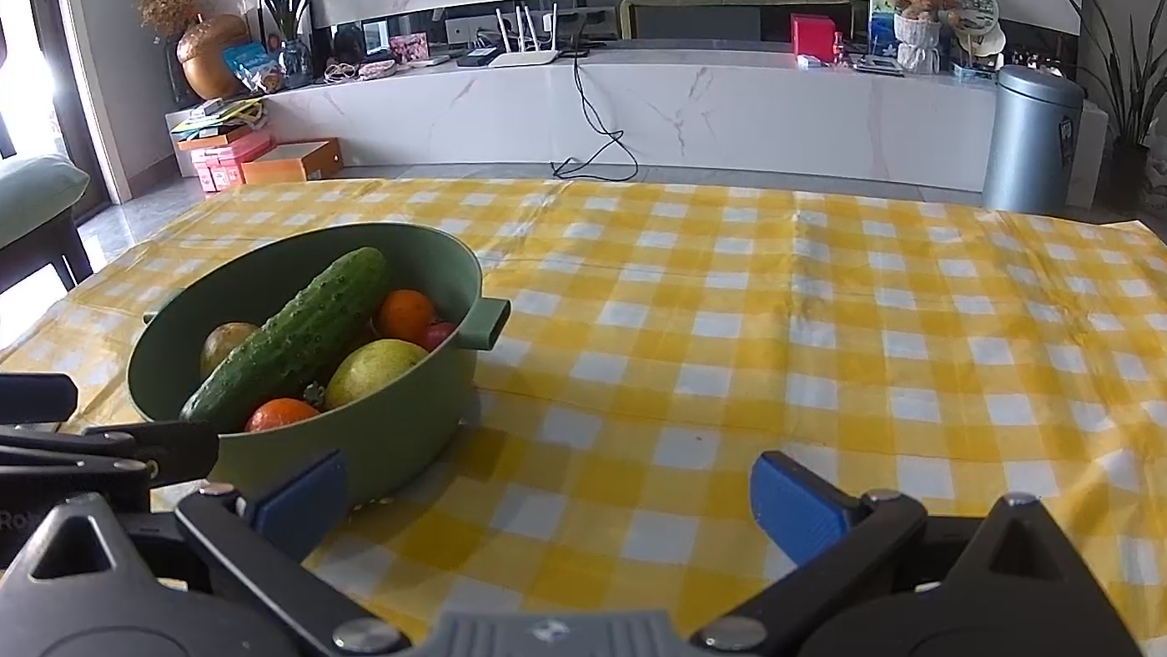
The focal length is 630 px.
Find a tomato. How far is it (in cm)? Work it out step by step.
Position in the image: (405, 314)
Edge pixels: (379, 310), (433, 320)
Size in pixels = sqrt((433 - 379)^2 + (320 - 310)^2) = 55 px
Actual size: about 3.1 cm
Distance from the camera = focal length * actual size / size in pixels = 630 * 3.1 / 55 = 35.5 cm
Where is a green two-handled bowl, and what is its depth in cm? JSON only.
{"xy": [387, 435], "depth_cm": 24.9}
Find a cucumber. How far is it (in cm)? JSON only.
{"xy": [299, 344], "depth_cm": 29.0}
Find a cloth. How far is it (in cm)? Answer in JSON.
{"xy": [948, 356], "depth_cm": 33.0}
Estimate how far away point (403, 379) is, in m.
0.241
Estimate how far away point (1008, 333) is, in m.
0.338
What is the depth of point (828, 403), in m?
0.314
